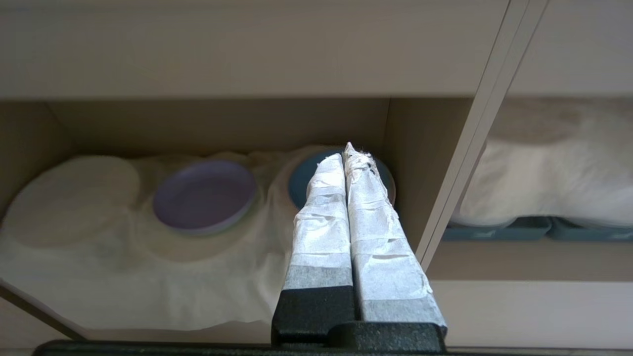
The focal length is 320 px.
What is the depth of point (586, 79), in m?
0.300
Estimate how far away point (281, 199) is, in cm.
61.4
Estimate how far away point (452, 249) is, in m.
0.611
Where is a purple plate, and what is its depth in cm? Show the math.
Pixel: (204, 195)
Edges: (159, 219), (253, 175)
Span in pixels = sqrt((253 - 159)**2 + (219 - 175)**2) = 104 px
Physical span ~ 18.9 cm
Distance from the camera = focal length * physical span / span in pixels = 320 * 18.9 / 104 = 58.2 cm
